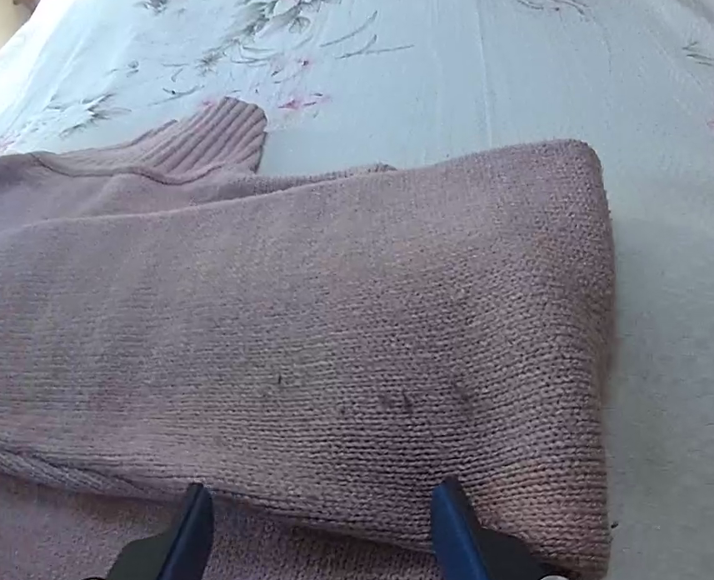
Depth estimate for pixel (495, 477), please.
Somewhere near 10.4 centimetres.
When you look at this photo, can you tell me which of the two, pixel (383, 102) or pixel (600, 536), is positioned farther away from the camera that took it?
Pixel (383, 102), I'd say.
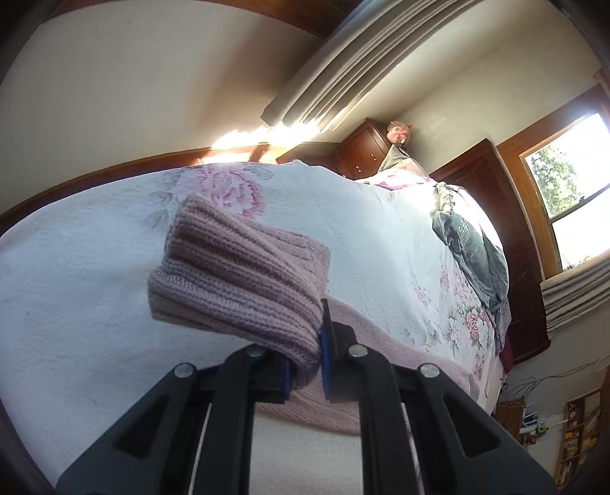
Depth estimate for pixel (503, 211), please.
Somewhere near 117.8 centimetres.
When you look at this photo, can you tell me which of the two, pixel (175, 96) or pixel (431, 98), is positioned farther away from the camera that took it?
Pixel (431, 98), I'd say.
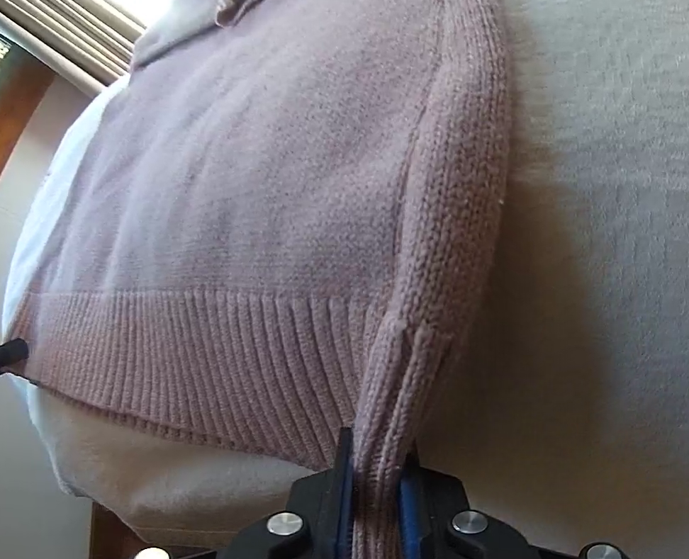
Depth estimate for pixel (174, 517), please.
Somewhere near 22.3 centimetres.
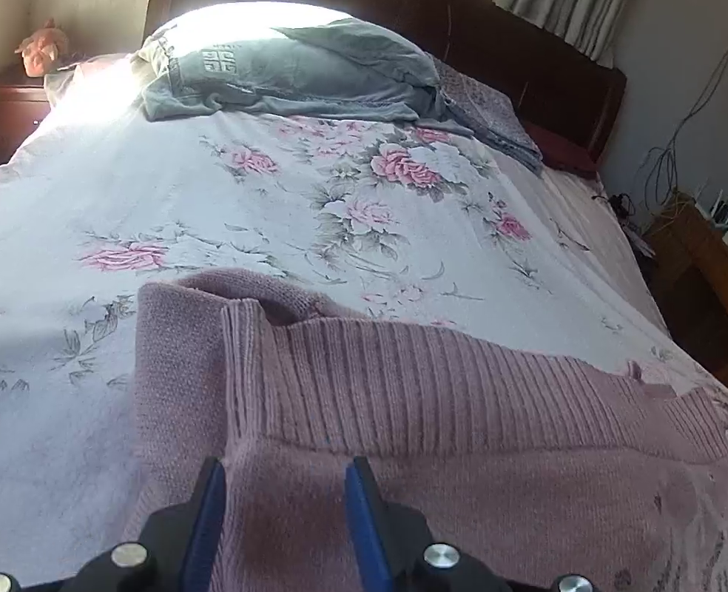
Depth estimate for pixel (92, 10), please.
Somewhere near 122.5 centimetres.
